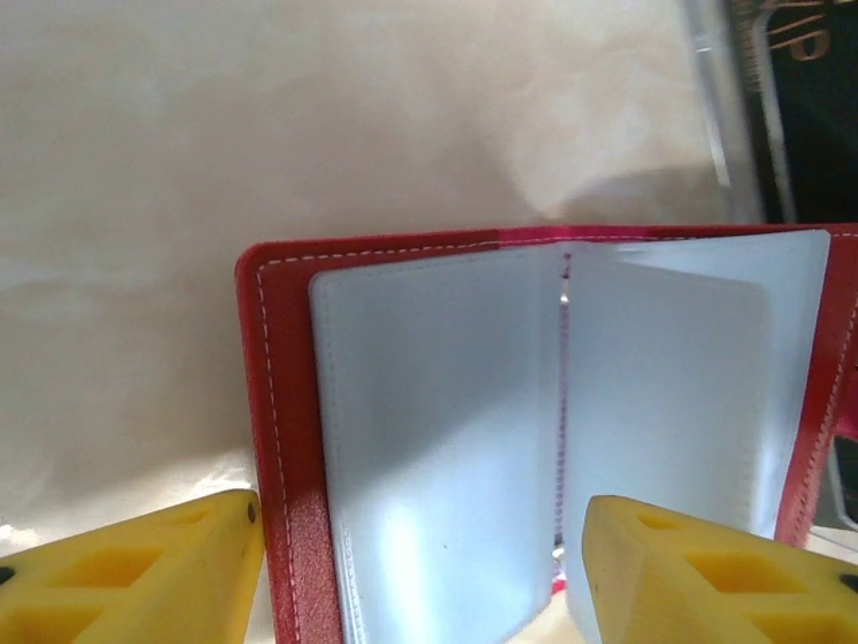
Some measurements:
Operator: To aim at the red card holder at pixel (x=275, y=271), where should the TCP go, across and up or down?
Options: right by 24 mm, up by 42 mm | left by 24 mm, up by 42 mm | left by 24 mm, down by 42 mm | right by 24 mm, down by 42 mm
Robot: left by 24 mm, up by 42 mm
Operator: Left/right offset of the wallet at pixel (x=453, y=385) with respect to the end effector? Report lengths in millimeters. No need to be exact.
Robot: right by 6 mm
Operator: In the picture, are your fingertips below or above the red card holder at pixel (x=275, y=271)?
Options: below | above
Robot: below
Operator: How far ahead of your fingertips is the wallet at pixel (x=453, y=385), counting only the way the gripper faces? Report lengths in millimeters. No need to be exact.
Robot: 19 mm
